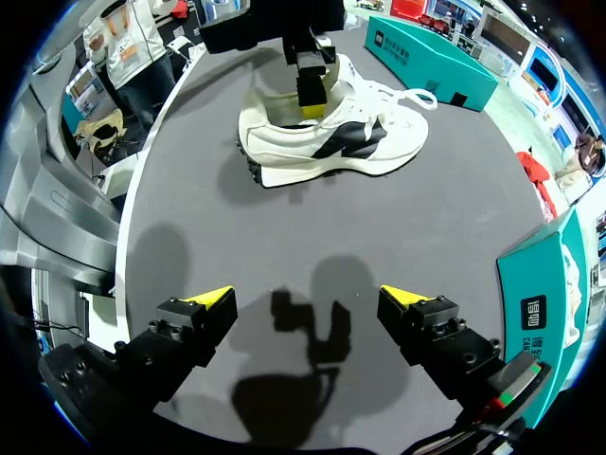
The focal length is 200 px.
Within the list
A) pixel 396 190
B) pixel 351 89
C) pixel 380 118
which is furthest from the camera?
pixel 396 190

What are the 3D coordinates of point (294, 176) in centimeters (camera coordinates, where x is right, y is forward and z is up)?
(-1.8, 26.3, 5.5)

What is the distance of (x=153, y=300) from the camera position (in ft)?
0.675

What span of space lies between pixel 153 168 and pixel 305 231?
31.9 centimetres

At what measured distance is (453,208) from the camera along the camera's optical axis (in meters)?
0.258

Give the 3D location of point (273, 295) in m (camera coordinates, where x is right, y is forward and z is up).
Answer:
(-0.040, 0.216, -0.088)

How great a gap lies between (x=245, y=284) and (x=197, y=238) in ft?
0.310

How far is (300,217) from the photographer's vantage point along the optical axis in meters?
0.253

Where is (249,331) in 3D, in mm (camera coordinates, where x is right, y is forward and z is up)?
(-67, 198, -131)

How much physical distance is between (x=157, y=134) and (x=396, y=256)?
52.7 centimetres

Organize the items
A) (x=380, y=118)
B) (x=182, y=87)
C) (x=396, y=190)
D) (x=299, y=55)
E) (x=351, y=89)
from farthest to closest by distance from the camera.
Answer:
(x=182, y=87), (x=396, y=190), (x=380, y=118), (x=351, y=89), (x=299, y=55)

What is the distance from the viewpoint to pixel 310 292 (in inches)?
8.54

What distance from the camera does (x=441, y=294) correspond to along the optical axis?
20.9 centimetres

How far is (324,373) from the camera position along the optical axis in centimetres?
17.7

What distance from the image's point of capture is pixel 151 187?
10.97 inches

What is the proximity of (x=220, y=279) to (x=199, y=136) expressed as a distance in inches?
10.58

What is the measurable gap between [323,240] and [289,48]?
0.206 meters

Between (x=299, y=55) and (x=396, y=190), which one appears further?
(x=396, y=190)

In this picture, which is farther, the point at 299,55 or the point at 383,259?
the point at 383,259

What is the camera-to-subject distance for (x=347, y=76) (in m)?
0.163

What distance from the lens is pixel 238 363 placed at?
181 millimetres

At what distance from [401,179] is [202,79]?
59.1 cm

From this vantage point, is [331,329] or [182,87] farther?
[182,87]
